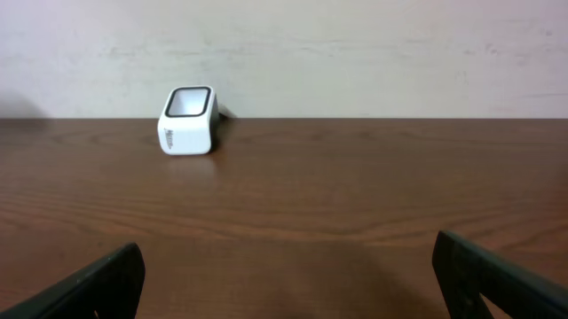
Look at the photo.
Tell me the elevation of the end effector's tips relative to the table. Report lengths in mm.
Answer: The drop is 167 millimeters.
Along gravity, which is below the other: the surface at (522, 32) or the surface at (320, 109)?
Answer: The surface at (320, 109) is lower.
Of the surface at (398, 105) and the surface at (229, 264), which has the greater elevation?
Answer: It's the surface at (398, 105).
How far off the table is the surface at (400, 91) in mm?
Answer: It's 55 millimeters up.
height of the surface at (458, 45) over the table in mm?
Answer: It's 140 millimeters up.
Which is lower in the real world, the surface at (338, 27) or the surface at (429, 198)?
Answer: It's the surface at (429, 198).
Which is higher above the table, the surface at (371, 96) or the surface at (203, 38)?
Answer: The surface at (203, 38) is higher.
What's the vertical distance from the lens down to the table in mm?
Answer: It's 246 millimeters up.
